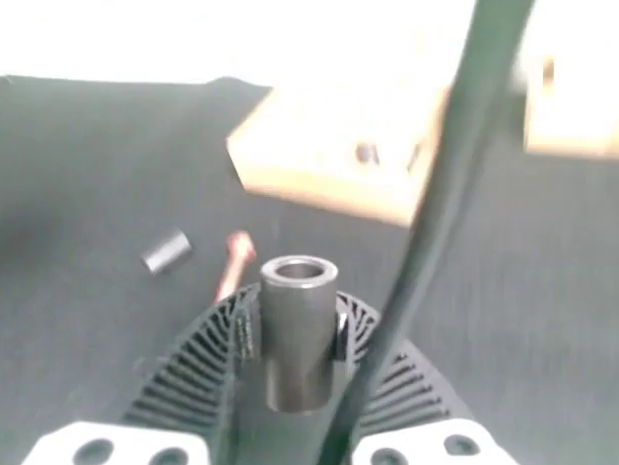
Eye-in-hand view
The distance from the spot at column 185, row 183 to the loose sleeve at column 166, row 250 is 3 in.
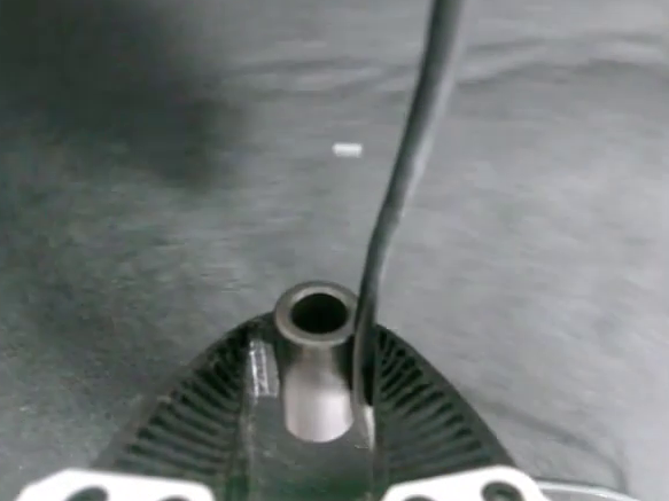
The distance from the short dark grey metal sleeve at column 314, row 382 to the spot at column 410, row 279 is 3 in.
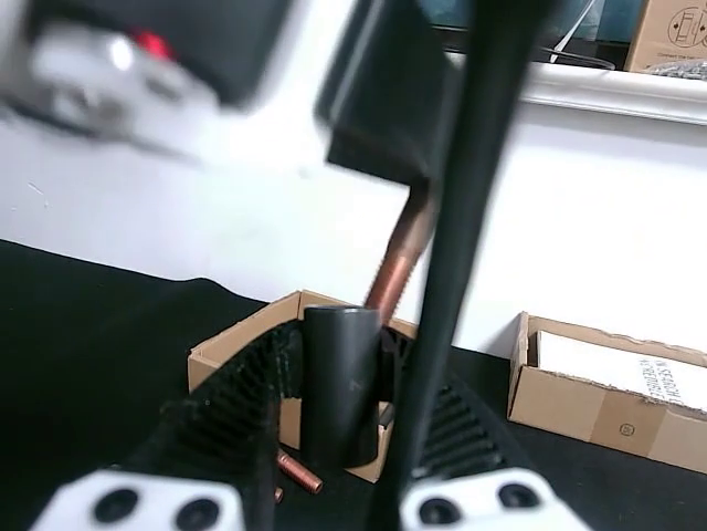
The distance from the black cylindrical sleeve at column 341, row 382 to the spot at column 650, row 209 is 16 in.
